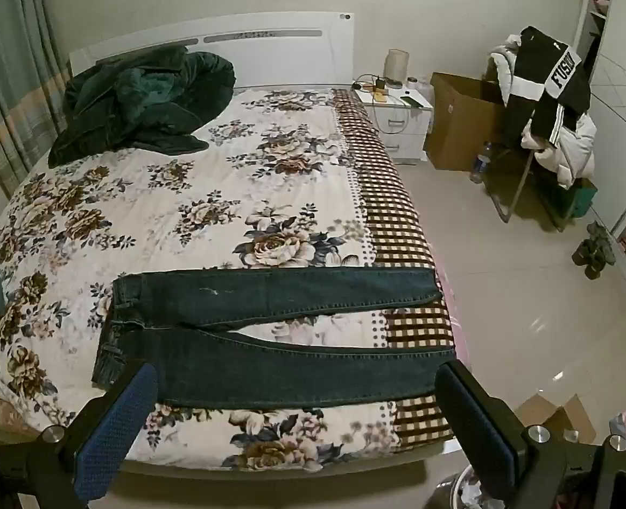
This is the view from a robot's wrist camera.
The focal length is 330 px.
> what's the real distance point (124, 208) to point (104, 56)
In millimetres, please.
1338 mm
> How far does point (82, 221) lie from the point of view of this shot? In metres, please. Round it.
0.96 m
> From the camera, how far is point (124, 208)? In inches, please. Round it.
40 in
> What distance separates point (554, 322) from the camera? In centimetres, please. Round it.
136 cm
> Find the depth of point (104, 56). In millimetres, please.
1473 mm
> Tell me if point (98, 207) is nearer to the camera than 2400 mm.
yes
